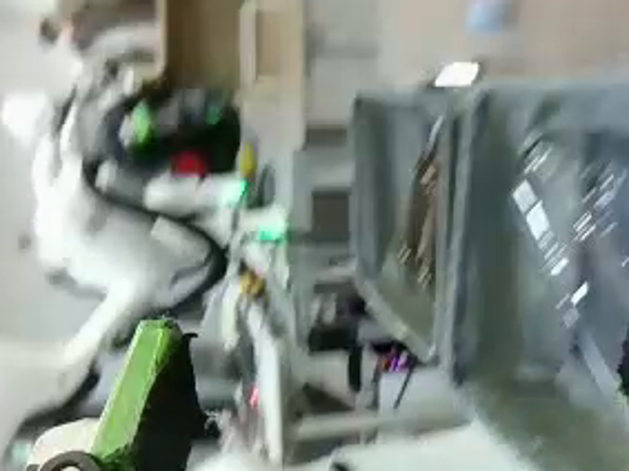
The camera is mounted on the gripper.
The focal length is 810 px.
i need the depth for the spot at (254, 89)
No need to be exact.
242 centimetres.
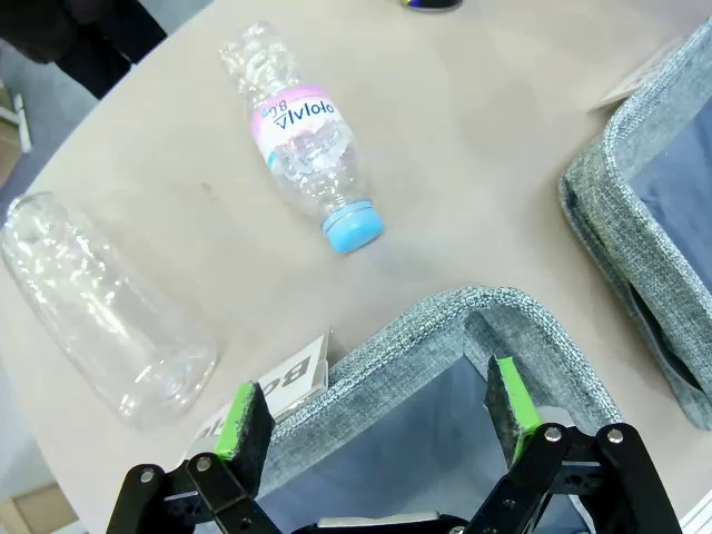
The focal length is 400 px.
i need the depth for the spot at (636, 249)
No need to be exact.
16 centimetres.
